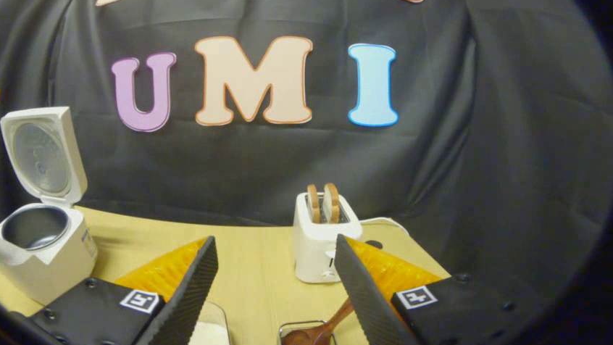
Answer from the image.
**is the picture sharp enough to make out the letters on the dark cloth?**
yes, it's a little soft but the letters are easy to read.

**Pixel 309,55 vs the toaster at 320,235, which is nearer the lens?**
toaster at 320,235

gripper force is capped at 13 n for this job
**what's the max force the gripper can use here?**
the gripper force is capped at 13 n.

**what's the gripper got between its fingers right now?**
nothing, it's open and empty

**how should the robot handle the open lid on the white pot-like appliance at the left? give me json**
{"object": "open lid", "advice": "push it down gently from the top edge and don't force the hinge"}

